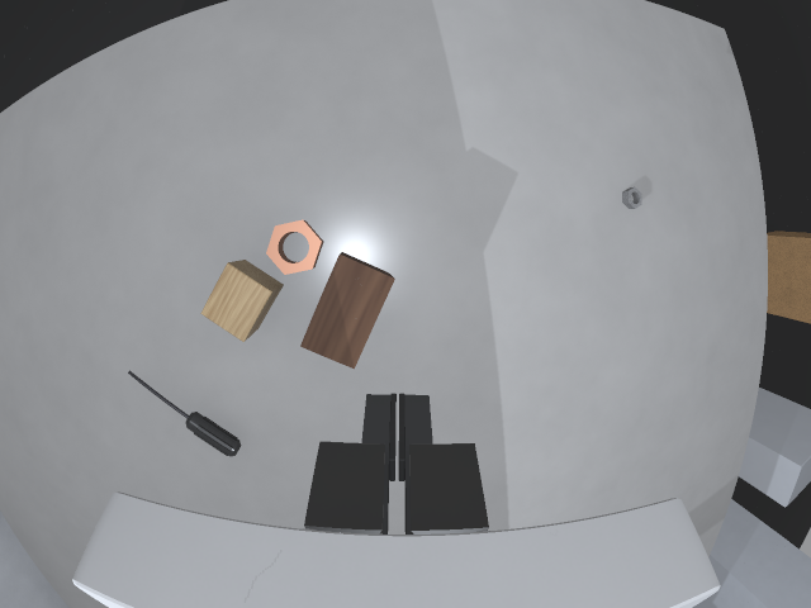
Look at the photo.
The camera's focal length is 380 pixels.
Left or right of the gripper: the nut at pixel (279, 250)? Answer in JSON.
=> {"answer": "left"}
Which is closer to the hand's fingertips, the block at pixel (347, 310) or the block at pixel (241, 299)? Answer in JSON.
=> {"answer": "block at pixel (347, 310)"}
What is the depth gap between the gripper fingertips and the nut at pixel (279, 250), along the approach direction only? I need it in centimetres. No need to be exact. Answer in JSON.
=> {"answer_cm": 13}
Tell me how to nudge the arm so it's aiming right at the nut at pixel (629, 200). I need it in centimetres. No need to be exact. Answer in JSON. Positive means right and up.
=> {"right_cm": 19, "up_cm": 3}
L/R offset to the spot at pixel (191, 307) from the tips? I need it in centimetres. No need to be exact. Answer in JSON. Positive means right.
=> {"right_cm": -15}
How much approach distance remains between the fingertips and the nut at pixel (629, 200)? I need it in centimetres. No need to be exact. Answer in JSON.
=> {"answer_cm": 18}
